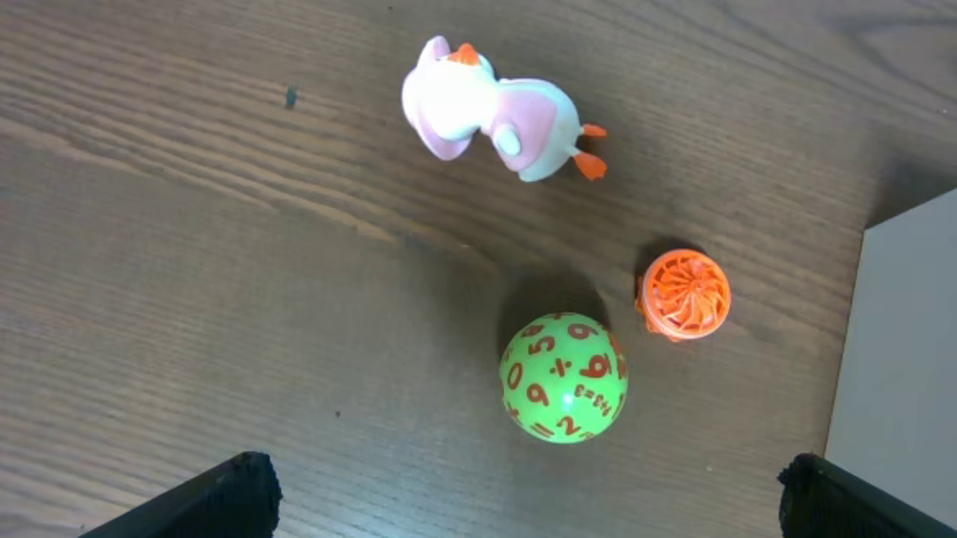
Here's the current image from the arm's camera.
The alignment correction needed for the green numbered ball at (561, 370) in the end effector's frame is 2.0 centimeters right and 6.7 centimeters down.
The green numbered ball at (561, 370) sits 15.2 centimeters from the gripper's fingertips.
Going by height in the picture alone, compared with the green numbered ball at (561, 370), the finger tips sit lower.
